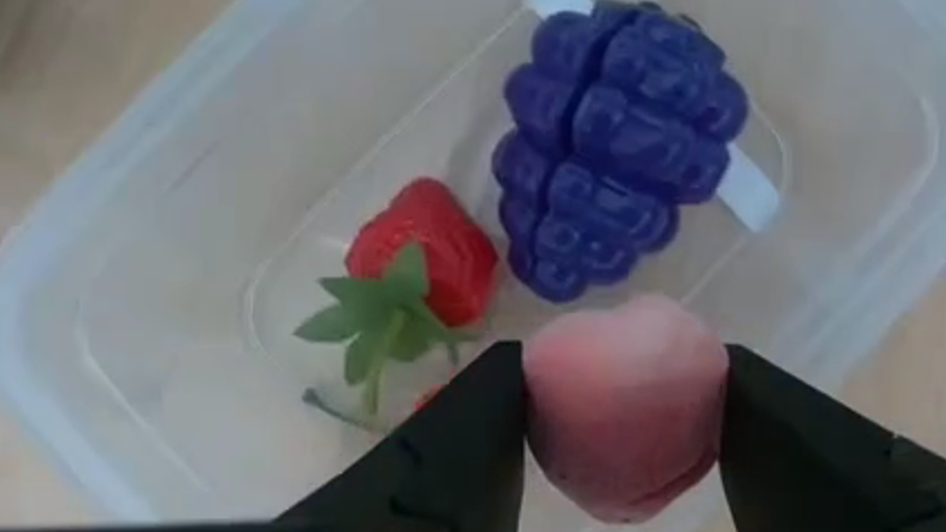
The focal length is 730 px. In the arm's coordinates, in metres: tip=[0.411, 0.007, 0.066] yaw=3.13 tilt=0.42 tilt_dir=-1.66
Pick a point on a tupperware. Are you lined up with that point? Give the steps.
Tupperware: at (915, 95)
Going straight down, the gripper lands at: (629, 383)
Offset right in the image ≈ 0.082 m
Offset up in the image ≈ 0.065 m
Image right, in the arm's axes = (cos(yaw), sin(yaw)) = (cos(3.13), sin(3.13)) = (-1.000, 0.012)
Image up, in the arm's axes = (-sin(yaw), cos(yaw)) = (-0.012, -1.000)
Move = offset right * image right + offset up * image up = 0.082 * (-1.000, 0.012) + 0.065 * (-0.012, -1.000) = (-0.083, -0.064) m
Target = tip + move = (0.411, 0.007) + (-0.083, -0.064) = (0.328, -0.057) m
Distance to move = sqrt((-0.083)^2 + (-0.064)^2) = 0.105 m
Lined up (within 0.02 m)? 0.105 >= 0.02, so no
